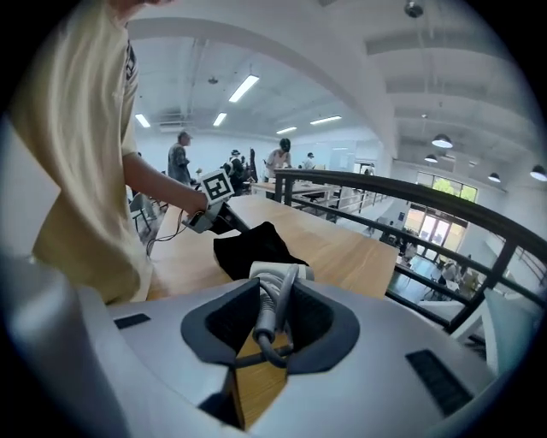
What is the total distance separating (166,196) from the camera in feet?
0.91

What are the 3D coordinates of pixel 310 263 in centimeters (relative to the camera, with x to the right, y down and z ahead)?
(11.1, 14.3, 36.0)

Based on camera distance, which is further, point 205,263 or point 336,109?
point 336,109

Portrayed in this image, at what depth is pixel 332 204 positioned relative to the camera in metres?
1.99

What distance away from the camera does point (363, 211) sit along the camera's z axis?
299.8 centimetres

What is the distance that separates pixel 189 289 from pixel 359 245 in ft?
1.88

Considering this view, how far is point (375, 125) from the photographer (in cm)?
210.3

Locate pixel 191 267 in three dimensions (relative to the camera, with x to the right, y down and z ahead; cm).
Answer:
(-23.3, 14.7, 31.7)

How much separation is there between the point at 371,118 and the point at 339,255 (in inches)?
121.72

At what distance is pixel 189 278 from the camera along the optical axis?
0.28 metres

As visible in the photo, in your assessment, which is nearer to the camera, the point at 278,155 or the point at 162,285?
the point at 162,285

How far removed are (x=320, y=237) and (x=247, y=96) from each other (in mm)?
5289

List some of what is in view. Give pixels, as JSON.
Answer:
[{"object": "person", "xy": [184, 158]}, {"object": "bag", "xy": [255, 248]}]

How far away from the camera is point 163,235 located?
0.46 metres

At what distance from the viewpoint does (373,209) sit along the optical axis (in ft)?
11.22

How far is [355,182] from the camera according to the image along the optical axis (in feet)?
1.93

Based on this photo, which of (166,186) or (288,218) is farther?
(288,218)

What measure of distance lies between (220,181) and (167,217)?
63.0cm
